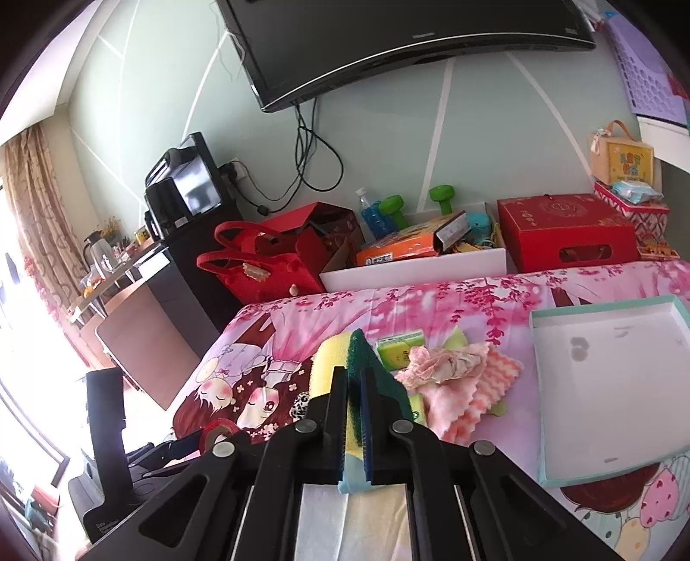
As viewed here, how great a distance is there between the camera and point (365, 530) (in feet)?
0.611

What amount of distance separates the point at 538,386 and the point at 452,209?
0.605m

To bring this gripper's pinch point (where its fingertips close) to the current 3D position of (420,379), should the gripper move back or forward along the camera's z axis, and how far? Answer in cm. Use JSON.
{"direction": "forward", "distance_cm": 12.8}

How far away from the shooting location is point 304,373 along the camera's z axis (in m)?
0.409

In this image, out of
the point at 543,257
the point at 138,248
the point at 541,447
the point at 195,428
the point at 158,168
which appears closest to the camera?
the point at 541,447

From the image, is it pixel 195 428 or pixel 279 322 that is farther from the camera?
pixel 279 322

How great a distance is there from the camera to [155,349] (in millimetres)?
826

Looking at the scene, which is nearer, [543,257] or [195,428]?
[195,428]

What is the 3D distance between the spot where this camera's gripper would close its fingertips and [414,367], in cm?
15.4

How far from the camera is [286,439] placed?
0.069m

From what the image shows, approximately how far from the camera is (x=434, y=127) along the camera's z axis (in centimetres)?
58.2

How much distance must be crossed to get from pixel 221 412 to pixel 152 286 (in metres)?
0.687

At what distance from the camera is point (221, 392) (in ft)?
1.365

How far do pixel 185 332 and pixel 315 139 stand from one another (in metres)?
0.823

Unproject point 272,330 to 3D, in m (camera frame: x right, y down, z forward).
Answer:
(-0.162, 0.055, 0.540)

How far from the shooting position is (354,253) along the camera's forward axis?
0.777m

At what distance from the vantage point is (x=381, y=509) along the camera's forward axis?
0.201 metres

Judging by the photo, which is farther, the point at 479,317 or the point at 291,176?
the point at 291,176

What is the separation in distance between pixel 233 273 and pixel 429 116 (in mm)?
683

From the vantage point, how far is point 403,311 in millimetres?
449

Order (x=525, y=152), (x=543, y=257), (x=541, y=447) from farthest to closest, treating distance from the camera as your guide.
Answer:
(x=525, y=152) → (x=543, y=257) → (x=541, y=447)

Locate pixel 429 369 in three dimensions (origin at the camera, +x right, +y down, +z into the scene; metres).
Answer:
(0.081, 0.065, 0.256)

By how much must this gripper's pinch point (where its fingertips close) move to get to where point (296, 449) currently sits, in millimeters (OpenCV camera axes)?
(-16, 5, -63)

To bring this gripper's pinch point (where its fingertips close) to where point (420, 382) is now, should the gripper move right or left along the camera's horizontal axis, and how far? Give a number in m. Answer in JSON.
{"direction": "right", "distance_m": 0.072}

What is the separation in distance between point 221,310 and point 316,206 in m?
0.421

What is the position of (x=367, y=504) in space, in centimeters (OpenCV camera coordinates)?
(1.8, 20.0, 21.1)

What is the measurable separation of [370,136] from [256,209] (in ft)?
1.659
